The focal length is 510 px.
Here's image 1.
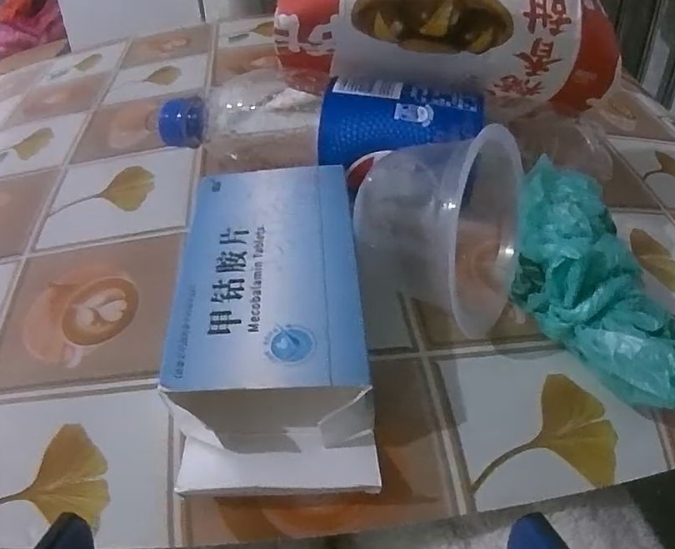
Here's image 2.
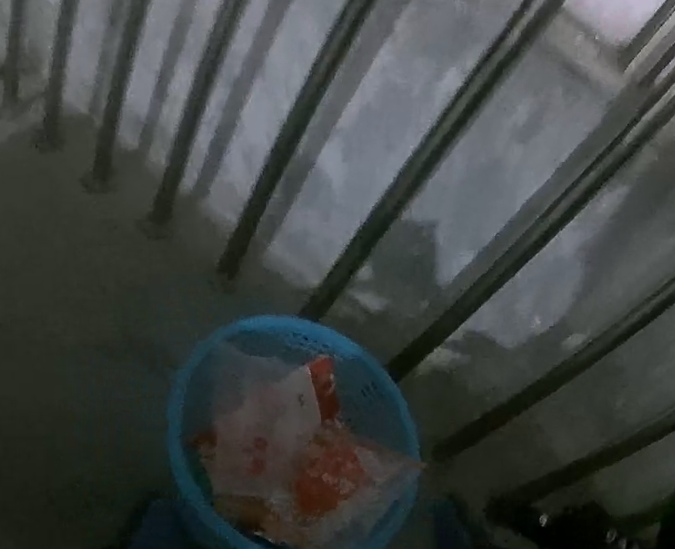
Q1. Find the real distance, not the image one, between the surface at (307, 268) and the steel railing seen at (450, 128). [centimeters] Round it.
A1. 42 centimeters

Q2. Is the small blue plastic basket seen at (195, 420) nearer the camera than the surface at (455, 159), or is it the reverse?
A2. the small blue plastic basket seen at (195, 420)

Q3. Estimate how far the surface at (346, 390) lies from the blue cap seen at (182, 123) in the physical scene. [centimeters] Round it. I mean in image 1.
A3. 20 centimeters

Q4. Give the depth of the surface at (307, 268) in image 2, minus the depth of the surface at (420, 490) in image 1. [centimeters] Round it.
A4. 71 centimeters

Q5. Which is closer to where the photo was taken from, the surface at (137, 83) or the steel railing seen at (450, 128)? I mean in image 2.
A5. the steel railing seen at (450, 128)

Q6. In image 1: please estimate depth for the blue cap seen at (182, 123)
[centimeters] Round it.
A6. 28 centimeters

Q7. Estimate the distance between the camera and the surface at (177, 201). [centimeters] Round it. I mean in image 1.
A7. 28 centimeters

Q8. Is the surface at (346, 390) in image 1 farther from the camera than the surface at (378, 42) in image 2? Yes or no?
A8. no

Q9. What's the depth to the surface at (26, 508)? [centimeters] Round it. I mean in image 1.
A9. 16 centimeters

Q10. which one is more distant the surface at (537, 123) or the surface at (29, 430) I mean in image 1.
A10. the surface at (537, 123)

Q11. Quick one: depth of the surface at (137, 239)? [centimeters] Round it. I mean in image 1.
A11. 26 centimeters

